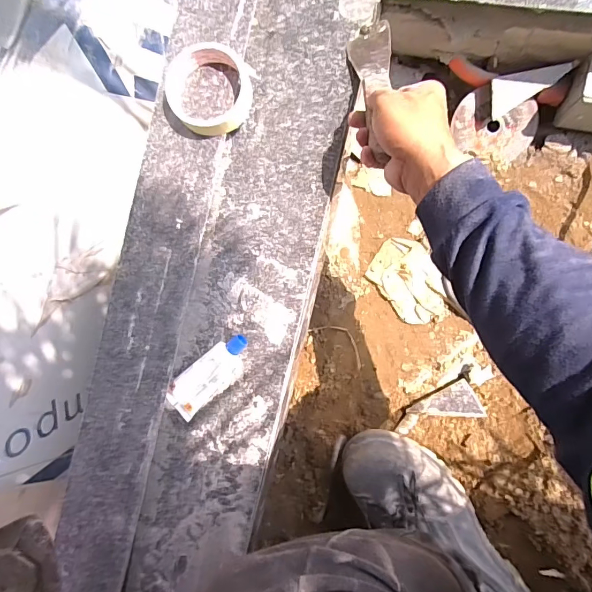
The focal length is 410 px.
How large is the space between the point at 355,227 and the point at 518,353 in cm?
34.9

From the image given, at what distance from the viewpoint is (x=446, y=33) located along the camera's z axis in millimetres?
491

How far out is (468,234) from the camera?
0.988 feet

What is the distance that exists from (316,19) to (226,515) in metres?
0.553

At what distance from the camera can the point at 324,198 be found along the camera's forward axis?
0.442 metres

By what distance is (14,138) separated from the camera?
50.6 centimetres

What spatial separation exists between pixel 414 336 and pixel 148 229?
37.9cm

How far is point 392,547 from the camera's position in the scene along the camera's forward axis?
250 mm

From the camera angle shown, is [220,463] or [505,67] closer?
[220,463]

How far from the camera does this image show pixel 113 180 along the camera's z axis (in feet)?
2.212

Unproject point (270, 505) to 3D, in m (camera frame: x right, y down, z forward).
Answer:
(-0.036, 0.292, 0.569)

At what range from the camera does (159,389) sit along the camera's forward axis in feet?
1.427

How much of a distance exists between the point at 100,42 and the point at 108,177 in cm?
19.3

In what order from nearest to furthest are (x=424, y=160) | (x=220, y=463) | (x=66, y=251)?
(x=424, y=160)
(x=220, y=463)
(x=66, y=251)

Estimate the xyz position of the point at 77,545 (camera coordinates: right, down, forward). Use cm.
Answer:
(-23.5, 26.9, 43.8)

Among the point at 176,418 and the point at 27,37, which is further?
the point at 27,37

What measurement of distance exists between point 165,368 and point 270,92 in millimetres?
327

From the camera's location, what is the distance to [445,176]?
12.27 inches

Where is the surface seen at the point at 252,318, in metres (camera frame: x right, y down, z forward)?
(-0.047, 0.025, 0.444)

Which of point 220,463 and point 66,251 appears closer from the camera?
point 220,463

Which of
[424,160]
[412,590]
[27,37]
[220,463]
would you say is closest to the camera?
[412,590]

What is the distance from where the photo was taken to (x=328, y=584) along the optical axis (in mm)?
194

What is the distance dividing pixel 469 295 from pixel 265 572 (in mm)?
228
